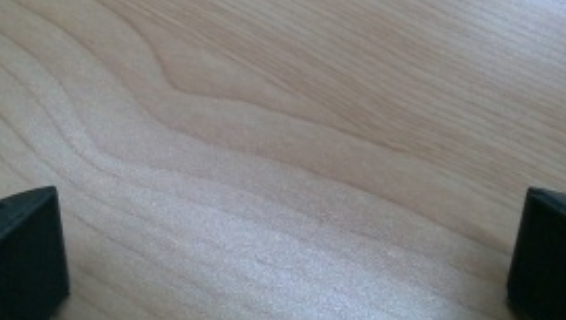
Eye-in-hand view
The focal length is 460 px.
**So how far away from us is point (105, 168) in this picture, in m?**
0.108 m

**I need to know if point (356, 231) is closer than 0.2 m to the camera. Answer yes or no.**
Yes

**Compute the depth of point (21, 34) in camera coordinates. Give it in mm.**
126 mm

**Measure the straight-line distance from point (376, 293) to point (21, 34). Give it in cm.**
11.9 cm

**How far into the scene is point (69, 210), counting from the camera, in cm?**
10.2 cm

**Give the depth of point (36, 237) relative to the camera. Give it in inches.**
2.8 in

